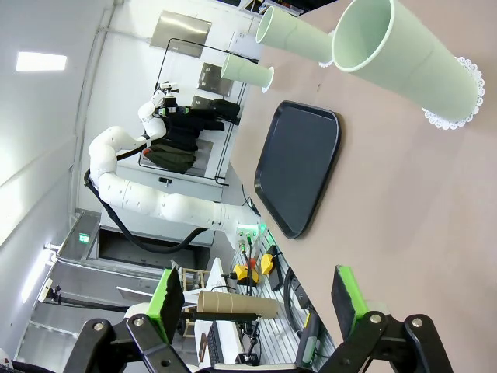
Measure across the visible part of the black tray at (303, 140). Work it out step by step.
Actual size ≈ 26.5 cm
Edge pixels: (277, 222), (314, 107)
Apparent size = √((314 - 277)² + (222 - 107)²) = 121 px
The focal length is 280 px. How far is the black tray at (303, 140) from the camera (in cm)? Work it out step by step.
Depth = focal length · actual size / apparent size = 280 · 26.5 / 121 = 61.3 cm
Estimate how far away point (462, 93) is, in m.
0.214
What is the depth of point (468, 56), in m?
0.231
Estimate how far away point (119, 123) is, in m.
3.892
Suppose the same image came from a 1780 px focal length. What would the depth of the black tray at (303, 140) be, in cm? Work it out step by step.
Depth = focal length · actual size / apparent size = 1780 · 26.5 / 121 = 389.8 cm
